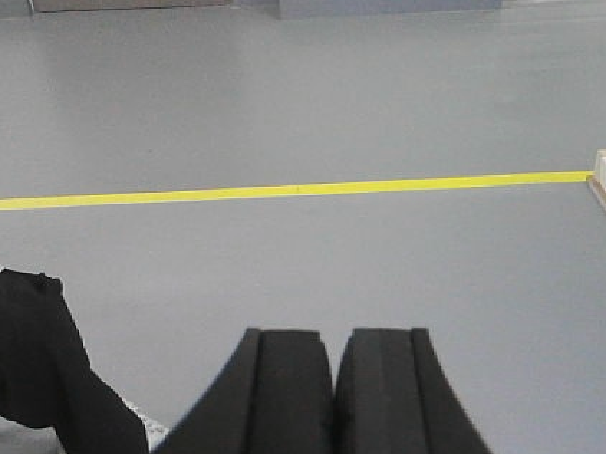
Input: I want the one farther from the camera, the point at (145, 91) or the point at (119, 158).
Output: point at (145, 91)
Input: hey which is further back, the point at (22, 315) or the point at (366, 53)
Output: point at (366, 53)
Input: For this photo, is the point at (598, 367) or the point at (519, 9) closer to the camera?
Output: point at (598, 367)
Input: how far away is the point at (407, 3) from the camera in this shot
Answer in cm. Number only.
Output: 299
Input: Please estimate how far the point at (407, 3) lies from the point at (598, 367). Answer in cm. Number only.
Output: 210
